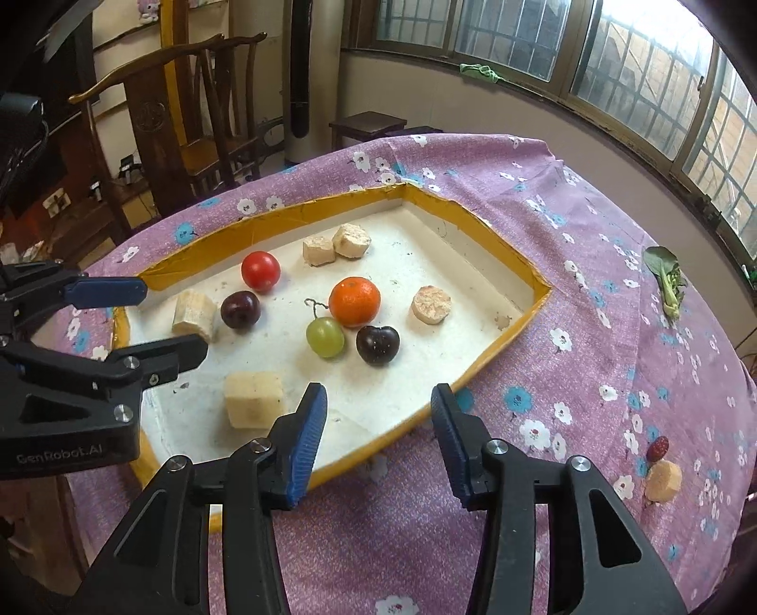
Does the yellow-rimmed tray @ (426, 238) need to move down or up in the image so that it reaches the green grape? down
Seen from the wrist camera, is moving the red tomato @ (261, 272) toward the yellow-rimmed tray @ (426, 238) a move to the right or to the left? right
Suppose the yellow-rimmed tray @ (426, 238) doesn't move. Would the green grape have to travel farther from the camera or closer to the camera to reach it? farther
